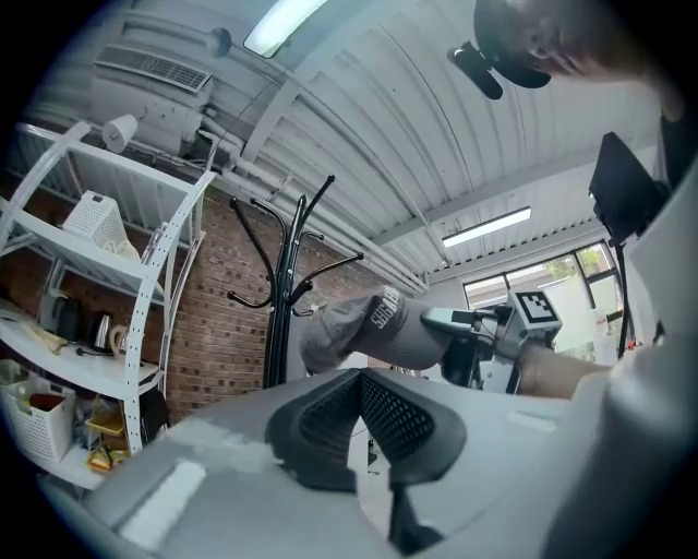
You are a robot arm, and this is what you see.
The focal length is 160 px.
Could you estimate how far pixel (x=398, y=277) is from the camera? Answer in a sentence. The camera is 2.86 meters from pixel (x=398, y=277).
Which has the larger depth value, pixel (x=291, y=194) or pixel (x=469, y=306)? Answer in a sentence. Pixel (x=469, y=306) is deeper.
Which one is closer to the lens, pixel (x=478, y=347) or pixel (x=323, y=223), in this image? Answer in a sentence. That would be pixel (x=478, y=347).
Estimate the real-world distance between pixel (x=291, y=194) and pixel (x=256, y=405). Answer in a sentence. My estimate is 1.54 meters.
